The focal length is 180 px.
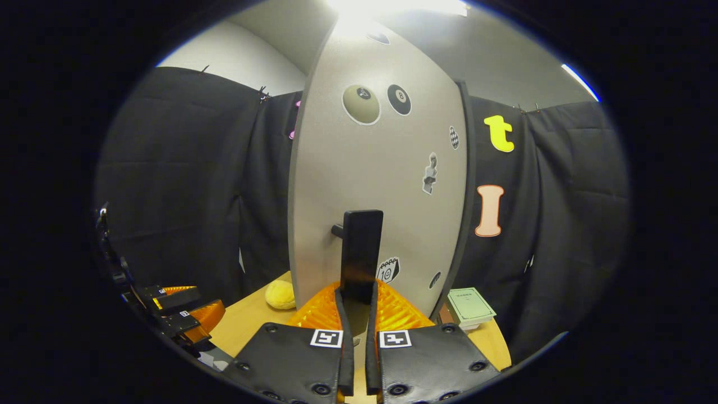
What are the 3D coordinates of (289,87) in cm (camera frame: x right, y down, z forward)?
(-79.0, -149.4, 145.4)

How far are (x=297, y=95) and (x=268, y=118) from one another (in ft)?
0.714

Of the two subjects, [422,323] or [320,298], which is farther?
[320,298]

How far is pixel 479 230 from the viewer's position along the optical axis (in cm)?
69.8

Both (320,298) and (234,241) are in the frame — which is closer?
(320,298)

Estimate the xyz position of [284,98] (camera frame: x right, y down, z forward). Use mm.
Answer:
(-438, -710, 792)

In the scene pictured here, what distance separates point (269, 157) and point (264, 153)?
44mm

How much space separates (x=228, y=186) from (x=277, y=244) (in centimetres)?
44.2

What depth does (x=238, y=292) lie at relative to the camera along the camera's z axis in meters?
0.789

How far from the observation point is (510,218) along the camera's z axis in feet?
2.187

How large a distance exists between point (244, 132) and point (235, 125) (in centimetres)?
8.3

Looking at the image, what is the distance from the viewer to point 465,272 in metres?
0.725

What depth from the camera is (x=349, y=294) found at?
0.371 feet

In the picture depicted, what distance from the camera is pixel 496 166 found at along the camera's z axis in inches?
25.85

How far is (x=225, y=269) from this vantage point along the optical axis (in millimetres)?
741

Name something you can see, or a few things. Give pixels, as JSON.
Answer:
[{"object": "green booklet", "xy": [470, 306]}]

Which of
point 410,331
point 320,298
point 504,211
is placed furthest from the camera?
point 504,211

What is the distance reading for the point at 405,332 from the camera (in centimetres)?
6.1
